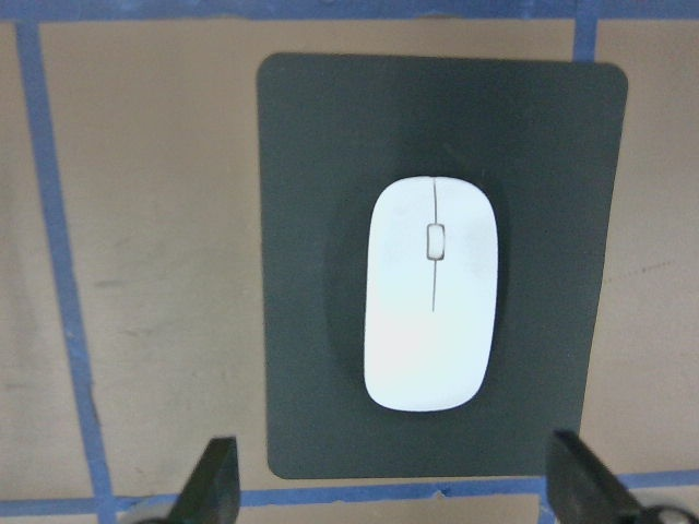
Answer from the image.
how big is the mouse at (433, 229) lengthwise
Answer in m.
approx. 0.112 meters
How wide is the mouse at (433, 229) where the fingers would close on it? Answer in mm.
approx. 58 millimeters
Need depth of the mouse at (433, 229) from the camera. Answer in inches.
approx. 8.5 inches
